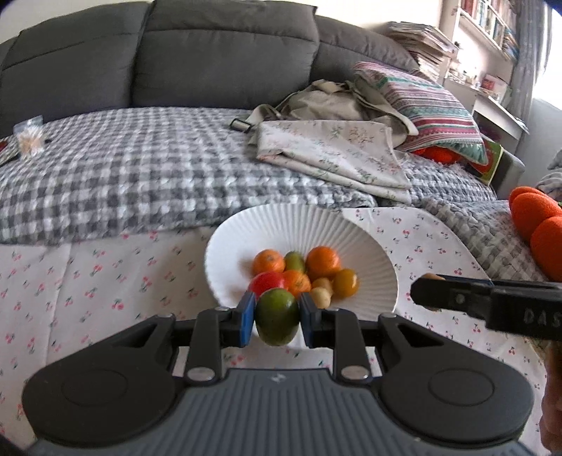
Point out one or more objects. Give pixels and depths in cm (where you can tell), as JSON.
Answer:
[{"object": "striped pillow", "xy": [429, 109], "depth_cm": 55.2}, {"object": "cherry-print cloth", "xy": [88, 281], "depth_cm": 25.0}, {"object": "red tomato", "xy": [267, 282]}, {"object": "white ribbed bowl", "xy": [316, 225], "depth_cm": 35.1}, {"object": "grey checked blanket", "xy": [123, 175], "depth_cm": 32.1}]

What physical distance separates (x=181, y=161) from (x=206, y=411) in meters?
0.38

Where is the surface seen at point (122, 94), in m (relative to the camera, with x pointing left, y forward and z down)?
(0.478, 0.618, -0.439)

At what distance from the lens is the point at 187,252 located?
12.24 inches

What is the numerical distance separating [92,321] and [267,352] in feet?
0.61

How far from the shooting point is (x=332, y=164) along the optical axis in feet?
1.41

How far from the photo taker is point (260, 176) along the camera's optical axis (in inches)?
15.50

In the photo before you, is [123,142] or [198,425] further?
[123,142]

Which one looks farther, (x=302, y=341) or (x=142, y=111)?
(x=142, y=111)

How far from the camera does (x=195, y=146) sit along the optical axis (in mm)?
420

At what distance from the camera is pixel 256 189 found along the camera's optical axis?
0.38 meters

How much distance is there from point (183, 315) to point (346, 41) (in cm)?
102.8

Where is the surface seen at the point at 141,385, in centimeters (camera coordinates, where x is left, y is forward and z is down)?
(3.4, 5.1, 3.7)

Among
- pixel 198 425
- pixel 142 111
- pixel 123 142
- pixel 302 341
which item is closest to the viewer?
pixel 198 425

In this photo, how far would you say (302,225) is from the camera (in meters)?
0.35

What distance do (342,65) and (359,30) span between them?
230 mm

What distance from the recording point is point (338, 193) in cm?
42.1

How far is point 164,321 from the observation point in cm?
8.8
